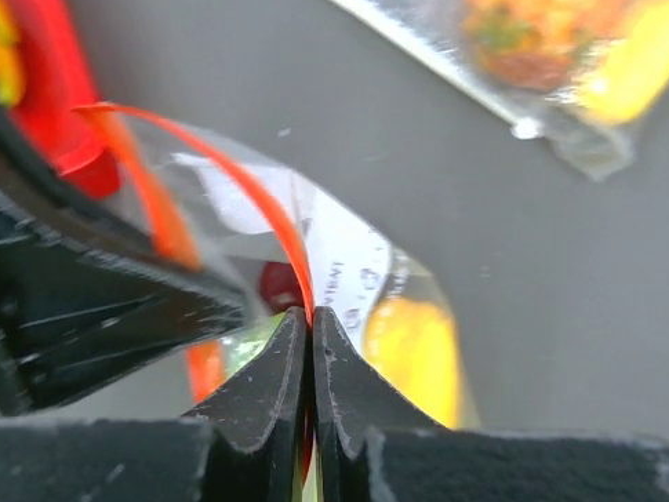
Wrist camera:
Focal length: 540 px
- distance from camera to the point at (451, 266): 38.4 cm
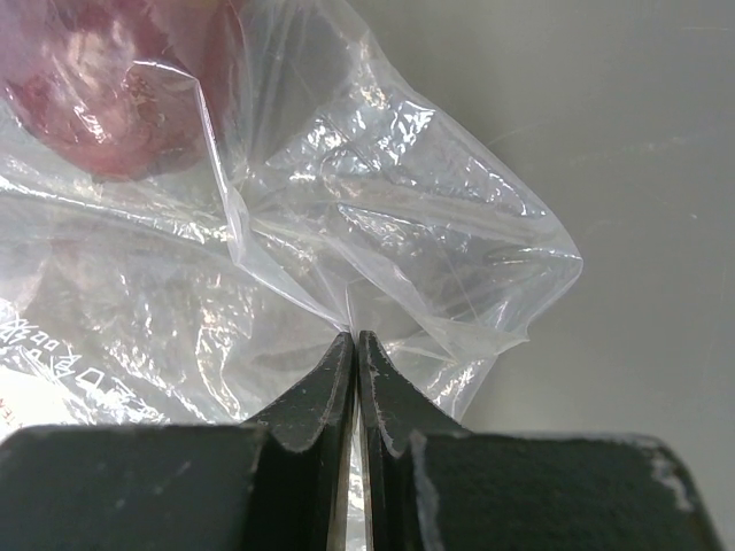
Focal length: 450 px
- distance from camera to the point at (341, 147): 16.5 cm
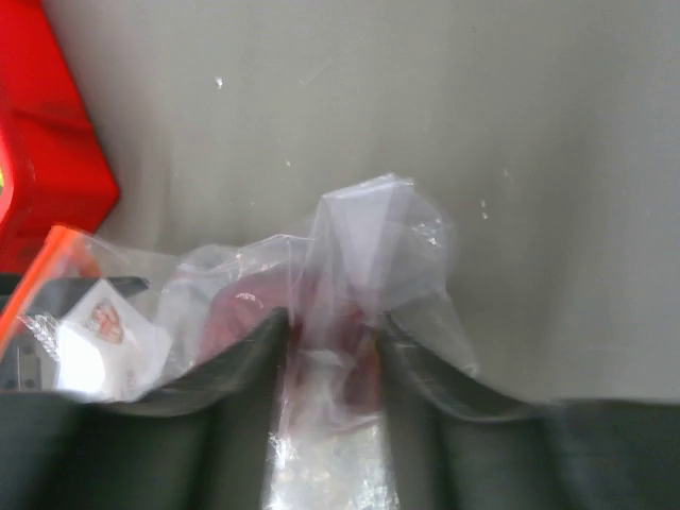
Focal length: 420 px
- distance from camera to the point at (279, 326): 12.4 cm
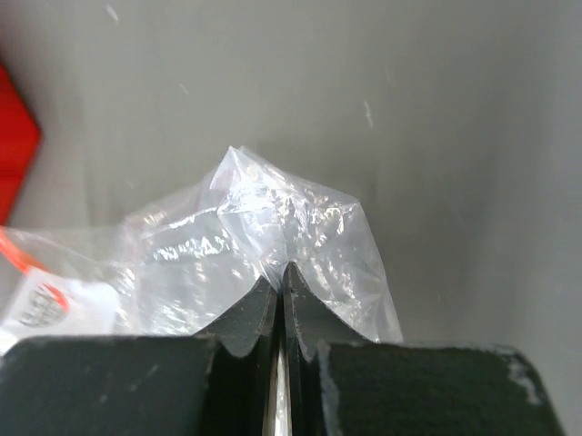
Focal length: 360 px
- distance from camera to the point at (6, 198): 31.4 cm
